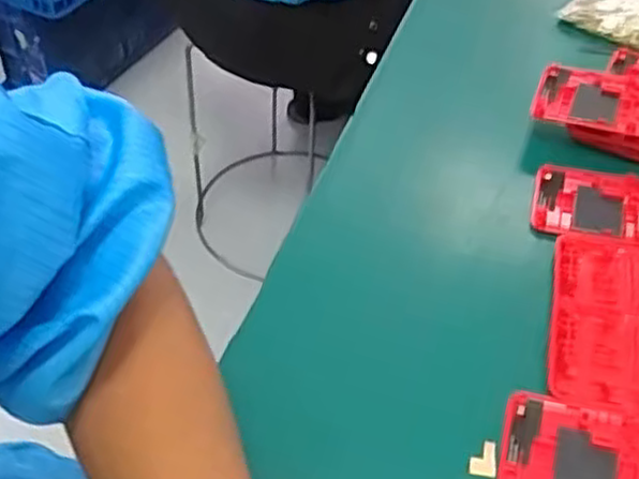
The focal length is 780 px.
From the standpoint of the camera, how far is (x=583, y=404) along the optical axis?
1.340 ft

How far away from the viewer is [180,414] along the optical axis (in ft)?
1.077

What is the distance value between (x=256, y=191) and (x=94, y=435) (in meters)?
1.357

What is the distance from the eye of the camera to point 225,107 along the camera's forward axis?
1667 mm

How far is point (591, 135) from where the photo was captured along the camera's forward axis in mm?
543

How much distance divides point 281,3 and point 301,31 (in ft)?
0.164

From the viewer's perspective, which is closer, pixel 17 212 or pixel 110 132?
pixel 17 212

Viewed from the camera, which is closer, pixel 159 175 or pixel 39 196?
pixel 39 196

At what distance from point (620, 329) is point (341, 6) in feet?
2.208

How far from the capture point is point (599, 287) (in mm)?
473

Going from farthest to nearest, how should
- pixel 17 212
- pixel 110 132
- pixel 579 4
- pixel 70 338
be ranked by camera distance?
1. pixel 579 4
2. pixel 110 132
3. pixel 70 338
4. pixel 17 212

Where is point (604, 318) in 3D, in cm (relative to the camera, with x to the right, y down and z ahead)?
(16.1, 4.5, 43.9)

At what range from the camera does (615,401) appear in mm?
409

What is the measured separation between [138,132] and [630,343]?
11.30 inches

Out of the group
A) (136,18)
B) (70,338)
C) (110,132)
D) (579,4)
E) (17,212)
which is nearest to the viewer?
(17,212)

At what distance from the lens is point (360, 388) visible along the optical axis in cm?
63.2

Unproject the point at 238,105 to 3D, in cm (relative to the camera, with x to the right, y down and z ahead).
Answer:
(-17.3, -28.5, 165.8)

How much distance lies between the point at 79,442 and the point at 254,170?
4.486 ft

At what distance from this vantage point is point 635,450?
0.391m

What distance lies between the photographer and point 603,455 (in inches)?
15.17

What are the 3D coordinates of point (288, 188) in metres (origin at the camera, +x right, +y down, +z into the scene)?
(-0.065, -0.110, 1.658)

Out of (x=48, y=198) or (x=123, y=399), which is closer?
(x=48, y=198)

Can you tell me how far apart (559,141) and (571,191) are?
0.060 meters
